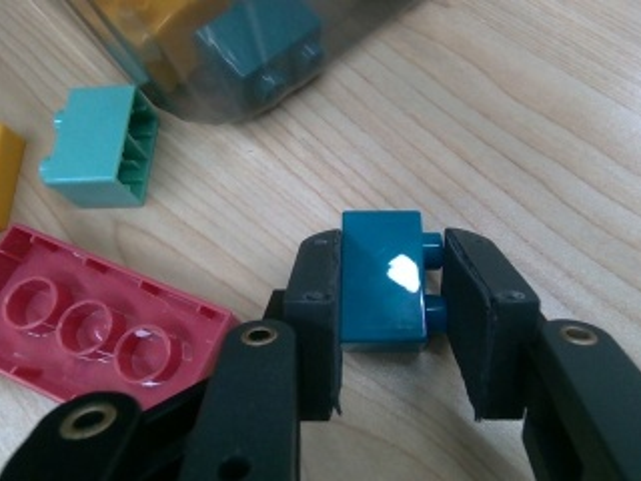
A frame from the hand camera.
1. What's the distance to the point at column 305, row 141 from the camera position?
About 132 mm.
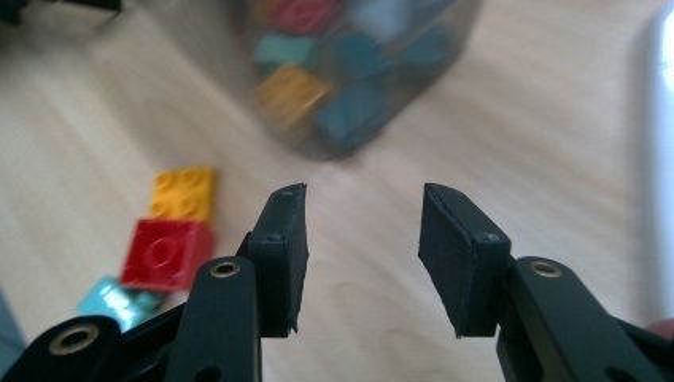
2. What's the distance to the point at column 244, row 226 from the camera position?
About 178 mm.
